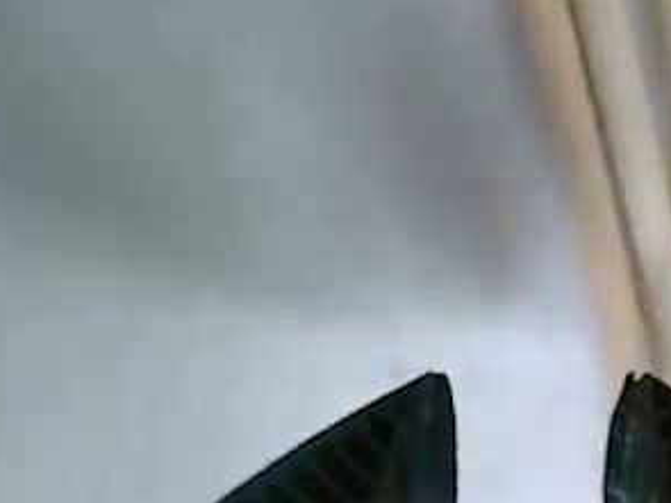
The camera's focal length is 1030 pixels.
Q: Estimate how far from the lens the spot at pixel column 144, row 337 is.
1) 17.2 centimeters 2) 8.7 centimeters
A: 1)
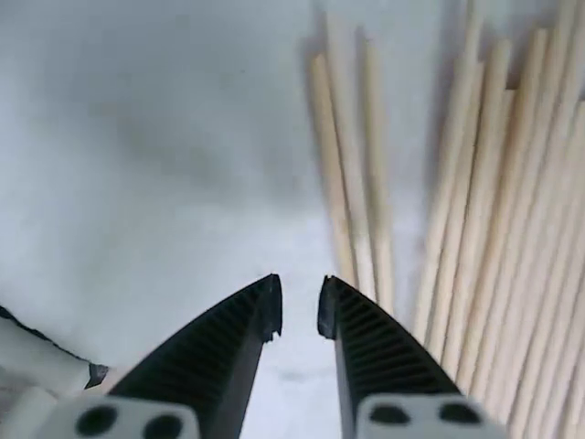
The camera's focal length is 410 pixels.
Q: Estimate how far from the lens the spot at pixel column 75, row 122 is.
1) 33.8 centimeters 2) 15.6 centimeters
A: 2)
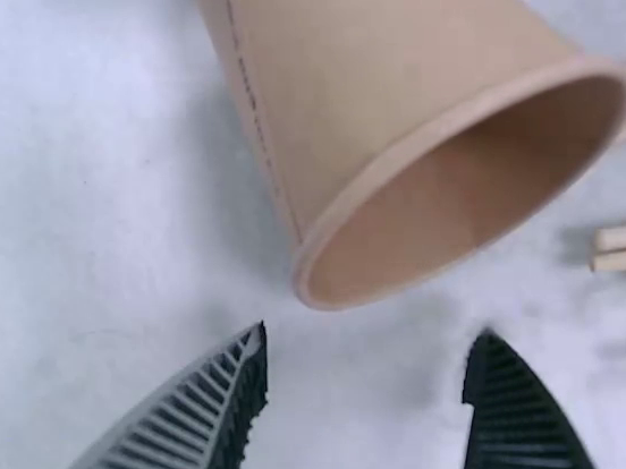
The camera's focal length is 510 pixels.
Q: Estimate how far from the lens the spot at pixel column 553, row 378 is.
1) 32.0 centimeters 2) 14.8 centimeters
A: 2)
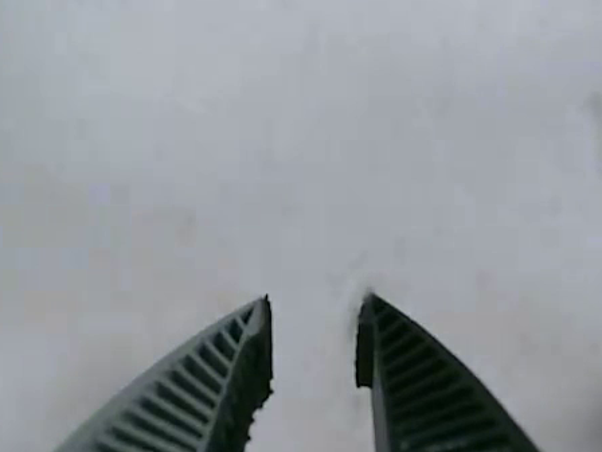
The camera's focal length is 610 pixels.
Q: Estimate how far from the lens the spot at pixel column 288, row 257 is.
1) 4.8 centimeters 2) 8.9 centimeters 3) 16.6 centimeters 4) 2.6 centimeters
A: 3)
